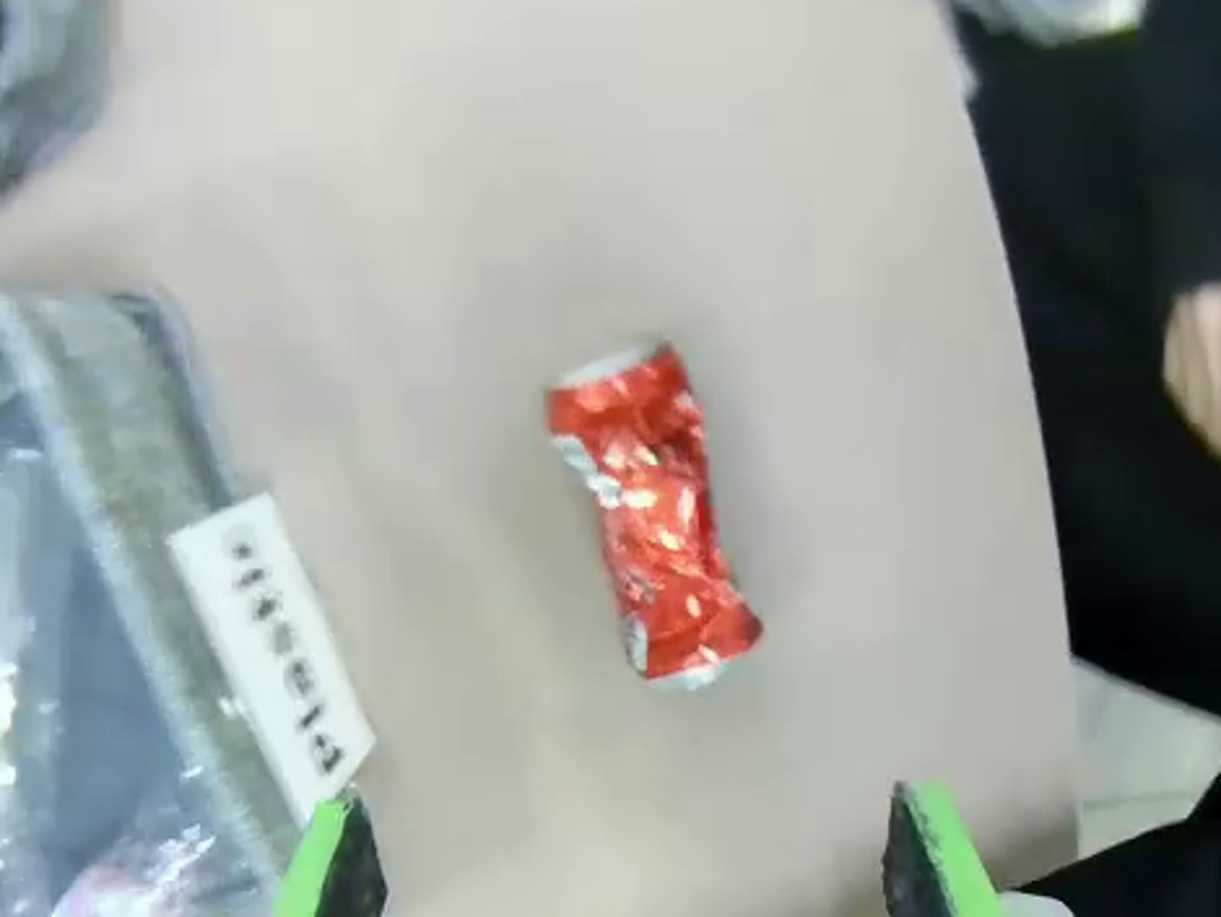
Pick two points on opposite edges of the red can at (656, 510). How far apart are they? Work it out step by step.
Physical size ≈ 11.9 cm
Edge pixels: (604, 362), (714, 675)
Apparent size = √((714 - 604)² + (675 - 362)²) = 332 px
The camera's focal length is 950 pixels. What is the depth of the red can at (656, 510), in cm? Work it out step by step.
Distance from the camera = focal length × physical size / apparent size = 950 × 11.9 / 332 = 34.1 cm
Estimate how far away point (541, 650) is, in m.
0.383
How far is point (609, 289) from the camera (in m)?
0.359
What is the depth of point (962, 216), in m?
0.376
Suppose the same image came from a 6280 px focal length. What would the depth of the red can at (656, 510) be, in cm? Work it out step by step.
Distance from the camera = focal length × physical size / apparent size = 6280 × 11.9 / 332 = 225.1 cm
